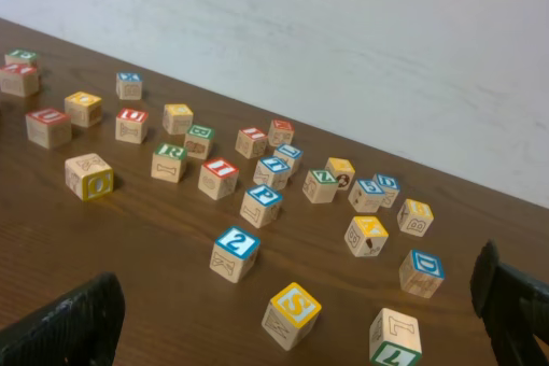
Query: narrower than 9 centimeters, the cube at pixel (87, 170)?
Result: yes
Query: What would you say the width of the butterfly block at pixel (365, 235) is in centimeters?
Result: around 4.4 centimeters
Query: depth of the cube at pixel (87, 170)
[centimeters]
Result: around 31.7 centimeters
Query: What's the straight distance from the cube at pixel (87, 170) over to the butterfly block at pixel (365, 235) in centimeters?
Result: around 27.1 centimeters
